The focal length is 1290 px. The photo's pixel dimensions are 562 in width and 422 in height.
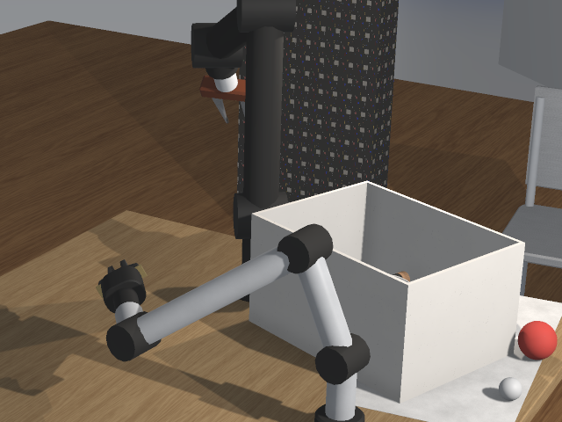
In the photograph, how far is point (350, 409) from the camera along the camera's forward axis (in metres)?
2.07

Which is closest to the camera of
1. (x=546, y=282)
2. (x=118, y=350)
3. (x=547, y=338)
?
(x=118, y=350)

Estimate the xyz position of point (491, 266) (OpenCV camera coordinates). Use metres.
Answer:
(0.366, 0.097, 2.254)

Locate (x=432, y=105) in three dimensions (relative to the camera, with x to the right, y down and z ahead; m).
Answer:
(0.794, -0.550, 6.782)

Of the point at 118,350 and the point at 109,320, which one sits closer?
the point at 118,350

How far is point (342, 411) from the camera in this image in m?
2.06

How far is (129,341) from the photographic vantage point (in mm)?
2054

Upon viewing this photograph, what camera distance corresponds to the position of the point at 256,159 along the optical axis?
97.12 inches

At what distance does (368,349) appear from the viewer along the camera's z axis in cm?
205.8

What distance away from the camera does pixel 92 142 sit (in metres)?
6.05

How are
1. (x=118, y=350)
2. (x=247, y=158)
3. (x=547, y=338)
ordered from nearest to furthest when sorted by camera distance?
1. (x=118, y=350)
2. (x=547, y=338)
3. (x=247, y=158)

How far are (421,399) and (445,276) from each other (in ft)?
0.71

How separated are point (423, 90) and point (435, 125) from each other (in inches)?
25.16

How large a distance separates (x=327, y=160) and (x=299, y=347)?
253.6 centimetres

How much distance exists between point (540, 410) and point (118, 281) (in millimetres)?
2007

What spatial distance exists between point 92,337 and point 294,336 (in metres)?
0.37

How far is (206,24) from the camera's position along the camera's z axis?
8.698 feet

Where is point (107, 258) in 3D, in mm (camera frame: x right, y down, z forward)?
(-366, 99, 2733)

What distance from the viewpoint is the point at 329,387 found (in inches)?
81.02

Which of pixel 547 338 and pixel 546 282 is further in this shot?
pixel 546 282

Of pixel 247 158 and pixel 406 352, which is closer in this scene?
pixel 406 352

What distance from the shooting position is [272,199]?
2.50 m

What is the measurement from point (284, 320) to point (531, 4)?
5234 mm
